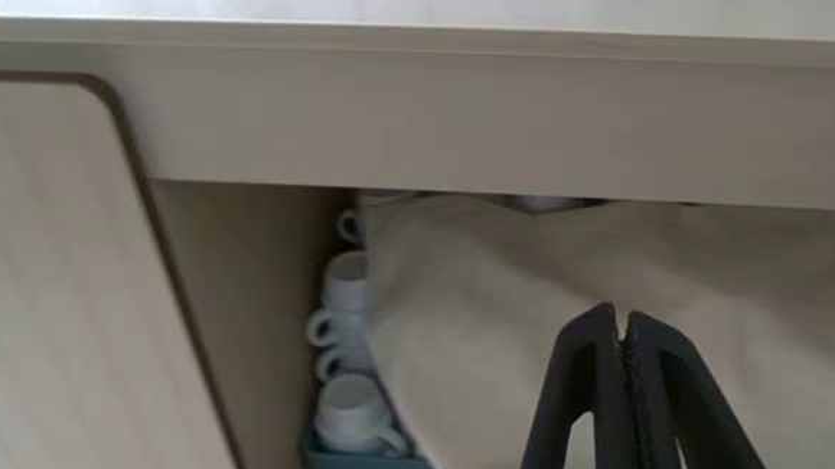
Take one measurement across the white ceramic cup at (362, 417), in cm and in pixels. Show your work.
Actual size ≈ 7.1 cm
Endpoints: (360, 451), (365, 377)
Size in the image = sqrt((365 - 360)^2 + (451 - 377)^2) = 74 px
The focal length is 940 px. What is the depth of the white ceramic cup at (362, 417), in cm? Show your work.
Distance from the camera = focal length * actual size / size in the image = 940 * 7.1 / 74 = 90.2 cm
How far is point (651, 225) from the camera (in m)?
0.84
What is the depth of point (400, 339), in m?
0.84
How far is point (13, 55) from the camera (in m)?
0.55
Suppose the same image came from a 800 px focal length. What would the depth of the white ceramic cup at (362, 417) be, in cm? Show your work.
Distance from the camera = focal length * actual size / size in the image = 800 * 7.1 / 74 = 76.8 cm
